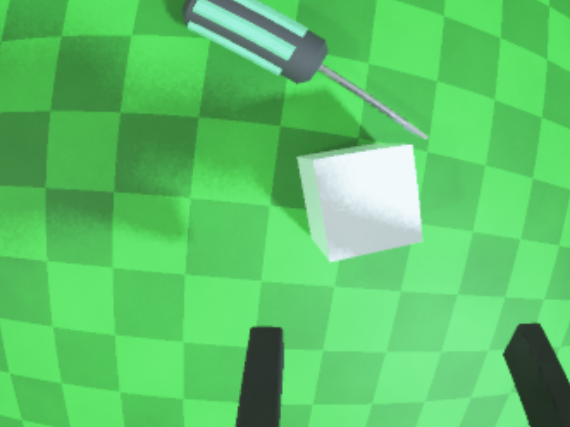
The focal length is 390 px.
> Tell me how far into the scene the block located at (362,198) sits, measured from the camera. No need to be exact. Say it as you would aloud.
twelve centimetres
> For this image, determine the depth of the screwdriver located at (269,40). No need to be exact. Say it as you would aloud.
twelve centimetres
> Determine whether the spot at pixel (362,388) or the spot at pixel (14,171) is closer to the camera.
the spot at pixel (14,171)
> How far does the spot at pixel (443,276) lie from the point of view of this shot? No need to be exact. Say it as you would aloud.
sixteen centimetres
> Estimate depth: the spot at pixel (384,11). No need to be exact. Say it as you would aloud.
fourteen centimetres
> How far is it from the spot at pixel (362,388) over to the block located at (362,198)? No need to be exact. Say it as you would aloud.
ten centimetres
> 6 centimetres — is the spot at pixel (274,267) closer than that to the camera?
no
